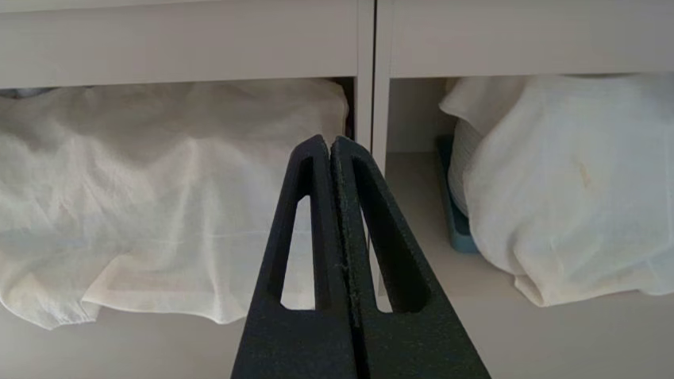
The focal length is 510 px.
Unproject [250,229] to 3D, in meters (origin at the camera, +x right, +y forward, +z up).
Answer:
(-0.135, 0.785, -0.060)

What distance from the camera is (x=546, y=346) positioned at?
2.916 ft

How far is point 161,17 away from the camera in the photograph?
480mm

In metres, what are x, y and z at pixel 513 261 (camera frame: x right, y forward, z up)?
(0.264, 0.817, -0.108)

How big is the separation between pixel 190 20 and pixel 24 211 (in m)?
0.53

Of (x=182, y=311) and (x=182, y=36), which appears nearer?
(x=182, y=36)

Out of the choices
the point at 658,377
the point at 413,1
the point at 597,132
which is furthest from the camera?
the point at 658,377

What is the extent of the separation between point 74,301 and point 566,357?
828 mm

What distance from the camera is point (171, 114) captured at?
0.79 m

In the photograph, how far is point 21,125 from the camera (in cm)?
81.3

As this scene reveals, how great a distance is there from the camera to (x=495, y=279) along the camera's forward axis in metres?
0.83

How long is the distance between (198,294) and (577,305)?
0.57 meters

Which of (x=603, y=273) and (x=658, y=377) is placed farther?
(x=658, y=377)

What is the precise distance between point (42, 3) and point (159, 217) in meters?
0.39

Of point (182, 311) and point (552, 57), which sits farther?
point (182, 311)

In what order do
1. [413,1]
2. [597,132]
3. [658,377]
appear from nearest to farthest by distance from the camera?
[413,1] → [597,132] → [658,377]

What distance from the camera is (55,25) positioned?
19.01 inches

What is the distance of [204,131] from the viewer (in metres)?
0.75

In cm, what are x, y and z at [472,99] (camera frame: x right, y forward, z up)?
(18.7, 74.5, 12.7)

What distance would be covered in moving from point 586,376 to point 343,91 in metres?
0.67

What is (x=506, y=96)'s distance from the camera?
69.6 cm

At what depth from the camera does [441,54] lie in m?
0.51

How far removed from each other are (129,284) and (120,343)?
0.18m
